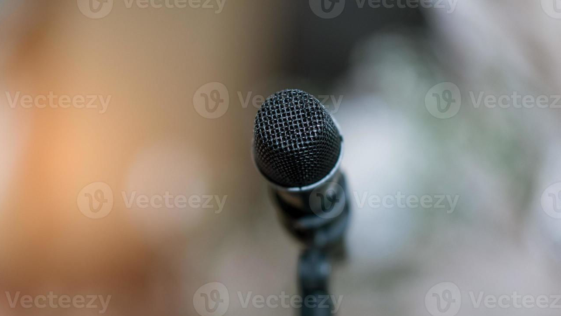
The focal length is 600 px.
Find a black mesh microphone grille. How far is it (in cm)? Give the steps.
Pixel: (295, 139)
Endpoints: (284, 90), (306, 185)
Span in the image = √((306 - 284)² + (185 - 90)²) = 98 px
Physical span ≈ 5.3 cm
Depth = focal length · physical span / span in the image = 600 · 5.3 / 98 = 32.4 cm
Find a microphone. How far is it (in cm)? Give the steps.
Pixel: (303, 167)
Endpoints: (282, 90), (332, 252)
Span in the image = √((332 - 282)² + (252 - 90)²) = 170 px
Physical span ≈ 9.3 cm
Depth = focal length · physical span / span in the image = 600 · 9.3 / 170 = 32.8 cm
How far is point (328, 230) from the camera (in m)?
0.374
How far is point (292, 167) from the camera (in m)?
0.328
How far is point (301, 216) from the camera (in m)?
0.362
